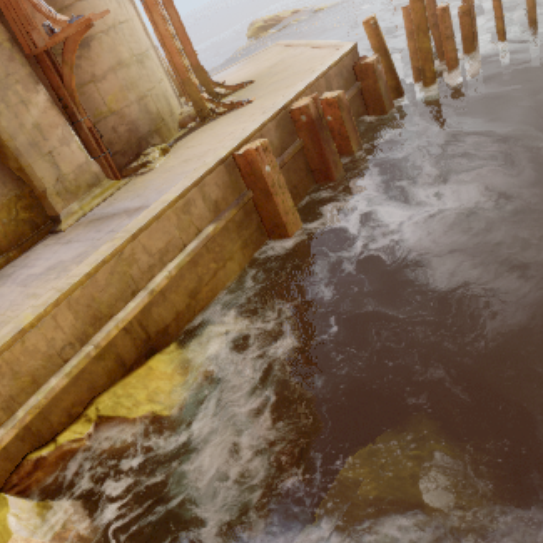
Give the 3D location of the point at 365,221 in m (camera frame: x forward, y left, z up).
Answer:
(9.71, -1.61, 0.89)

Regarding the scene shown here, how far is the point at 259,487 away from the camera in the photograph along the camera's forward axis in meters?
5.60

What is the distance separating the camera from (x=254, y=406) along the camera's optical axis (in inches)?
262

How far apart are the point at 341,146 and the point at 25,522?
303 inches

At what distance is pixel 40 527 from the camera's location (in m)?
4.78

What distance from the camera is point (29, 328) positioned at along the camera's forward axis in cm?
520

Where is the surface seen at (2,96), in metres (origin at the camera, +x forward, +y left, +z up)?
(7.33, 3.89, 2.53)

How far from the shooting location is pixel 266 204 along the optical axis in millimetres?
7984

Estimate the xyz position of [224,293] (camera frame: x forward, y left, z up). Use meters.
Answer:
(7.61, 0.70, -0.31)

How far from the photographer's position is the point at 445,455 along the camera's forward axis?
15.3 ft

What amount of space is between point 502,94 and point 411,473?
408 inches

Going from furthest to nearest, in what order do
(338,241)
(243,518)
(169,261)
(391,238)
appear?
1. (338,241)
2. (391,238)
3. (169,261)
4. (243,518)

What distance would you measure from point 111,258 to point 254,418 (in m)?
2.58

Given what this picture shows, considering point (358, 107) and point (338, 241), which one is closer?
point (338, 241)

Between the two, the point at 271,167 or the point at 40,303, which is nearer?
the point at 40,303

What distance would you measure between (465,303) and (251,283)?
2.96m

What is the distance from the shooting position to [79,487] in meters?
5.42

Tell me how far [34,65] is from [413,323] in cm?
684

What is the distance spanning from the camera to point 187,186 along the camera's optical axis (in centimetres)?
700

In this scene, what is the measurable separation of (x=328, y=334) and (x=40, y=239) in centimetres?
445

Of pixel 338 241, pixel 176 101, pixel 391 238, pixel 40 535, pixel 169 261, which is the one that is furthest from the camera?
pixel 176 101

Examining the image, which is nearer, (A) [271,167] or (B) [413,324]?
(B) [413,324]

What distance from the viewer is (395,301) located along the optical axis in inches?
292
